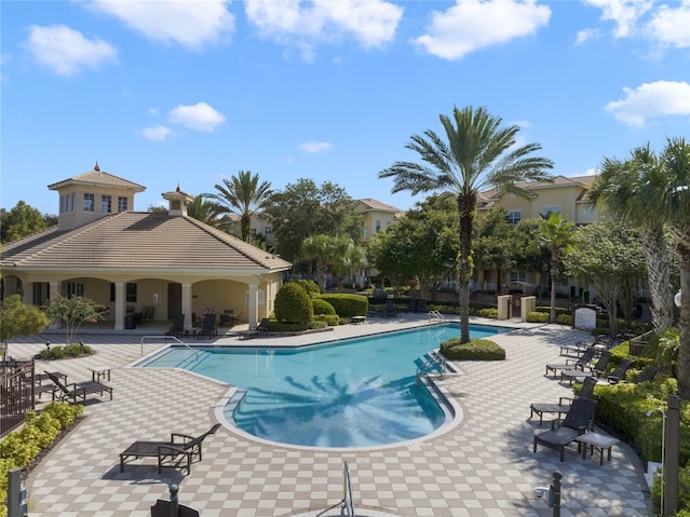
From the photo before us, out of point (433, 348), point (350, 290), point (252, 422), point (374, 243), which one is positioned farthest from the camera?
point (350, 290)

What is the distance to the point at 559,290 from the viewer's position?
46.8m

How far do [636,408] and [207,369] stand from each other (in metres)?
14.6

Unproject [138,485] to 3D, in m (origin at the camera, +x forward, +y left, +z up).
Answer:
(8.77, 3.64, -4.00)

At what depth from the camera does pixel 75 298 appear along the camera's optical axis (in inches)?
837

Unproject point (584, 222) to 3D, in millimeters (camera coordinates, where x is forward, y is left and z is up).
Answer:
(46351, -22363, 3324)

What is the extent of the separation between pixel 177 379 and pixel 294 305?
1007 centimetres

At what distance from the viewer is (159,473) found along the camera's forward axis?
9.23 meters

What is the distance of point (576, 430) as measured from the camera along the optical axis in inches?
425

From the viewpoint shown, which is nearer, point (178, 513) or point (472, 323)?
point (178, 513)

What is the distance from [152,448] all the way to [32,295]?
75.1ft

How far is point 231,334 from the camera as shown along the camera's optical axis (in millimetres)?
25616

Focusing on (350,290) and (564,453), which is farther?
(350,290)

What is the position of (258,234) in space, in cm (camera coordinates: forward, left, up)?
(6014, 1045, 287)

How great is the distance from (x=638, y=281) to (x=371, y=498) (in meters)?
24.9

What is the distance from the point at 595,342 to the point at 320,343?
490 inches

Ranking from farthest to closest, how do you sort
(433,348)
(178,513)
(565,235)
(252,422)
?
(565,235), (433,348), (252,422), (178,513)

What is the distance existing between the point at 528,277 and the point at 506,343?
88.7 ft

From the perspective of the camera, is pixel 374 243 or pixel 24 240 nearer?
pixel 24 240

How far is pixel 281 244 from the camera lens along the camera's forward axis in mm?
50101

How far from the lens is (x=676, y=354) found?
14279mm

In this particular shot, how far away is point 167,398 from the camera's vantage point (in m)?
14.3

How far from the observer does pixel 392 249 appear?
36.2 metres
